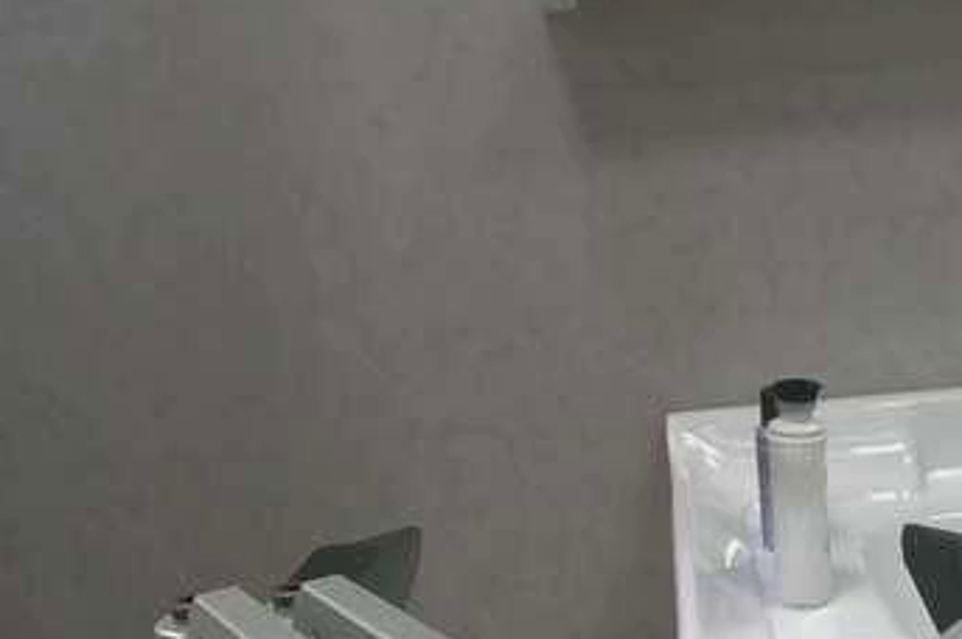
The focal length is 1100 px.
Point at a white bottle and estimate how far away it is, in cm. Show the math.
Location: (792, 435)
Edges: (795, 412), (803, 606)
Size in pixels = √((803 − 795)² + (606 − 412)²) = 194 px
Real size ≈ 12.2 cm
Depth = focal length × real size ÷ size in pixels = 1100 × 12.2 ÷ 194 = 69.2 cm
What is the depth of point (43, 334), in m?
0.96
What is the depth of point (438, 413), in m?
0.96
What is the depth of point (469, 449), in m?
0.97
